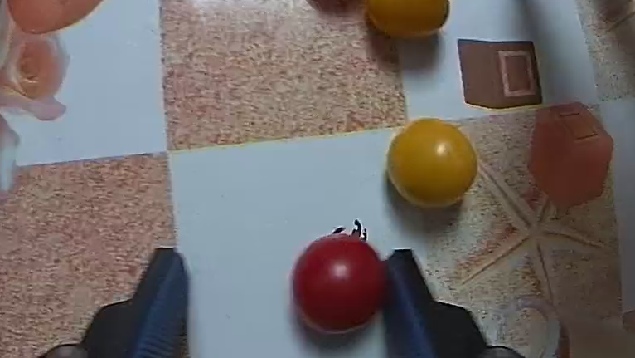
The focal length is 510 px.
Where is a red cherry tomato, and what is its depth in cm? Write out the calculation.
Pixel: (336, 272)
Edges: (339, 234), (339, 331)
Size in pixels = 331 - 234 = 97 px
True size ~ 2.3 cm
Distance = focal length * true size / size in pixels = 510 * 2.3 / 97 = 12.1 cm
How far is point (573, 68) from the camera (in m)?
0.136
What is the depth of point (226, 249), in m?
0.124
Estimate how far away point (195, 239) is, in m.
0.125
